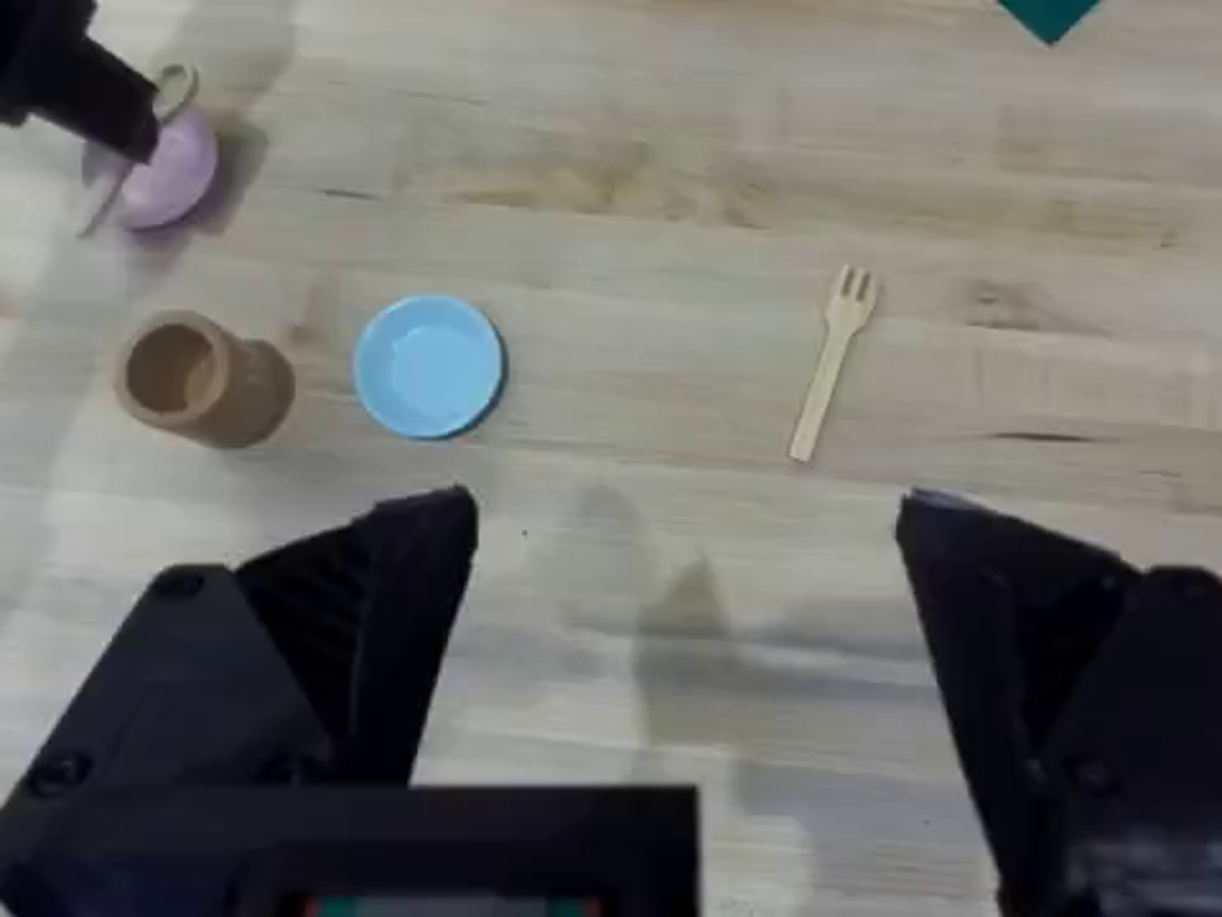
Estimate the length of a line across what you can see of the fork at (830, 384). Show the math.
Actual size ≈ 11.0 cm
Edge pixels: (810, 460), (861, 268)
Size in pixels = √((861 - 810)² + (460 - 268)²) = 199 px
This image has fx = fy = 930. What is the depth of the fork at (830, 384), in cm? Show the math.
Distance from the camera = focal length · actual size / size in pixels = 930 · 11.0 / 199 = 51.4 cm
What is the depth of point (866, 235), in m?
0.512
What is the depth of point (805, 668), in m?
0.471
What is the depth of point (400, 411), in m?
0.493
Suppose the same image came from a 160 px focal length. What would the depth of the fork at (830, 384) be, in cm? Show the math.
Distance from the camera = focal length · actual size / size in pixels = 160 · 11.0 / 199 = 8.8 cm
